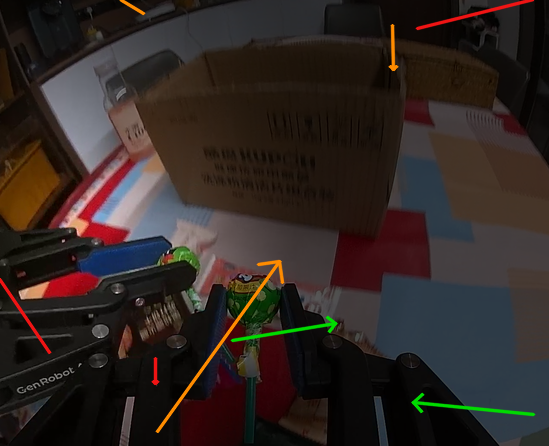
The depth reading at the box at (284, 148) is 19.8 cm.
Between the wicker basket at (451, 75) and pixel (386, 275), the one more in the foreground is pixel (386, 275).
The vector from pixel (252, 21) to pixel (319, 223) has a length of 202.1 cm.
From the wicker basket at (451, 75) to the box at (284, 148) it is 46.1 cm.
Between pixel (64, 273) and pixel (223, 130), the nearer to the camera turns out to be pixel (64, 273).
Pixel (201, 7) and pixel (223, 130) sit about 178.9 cm from each other.
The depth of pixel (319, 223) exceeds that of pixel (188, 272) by 12.3 cm.
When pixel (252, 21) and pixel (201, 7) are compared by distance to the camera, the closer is pixel (201, 7).
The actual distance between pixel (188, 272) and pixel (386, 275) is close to 17.4 cm.
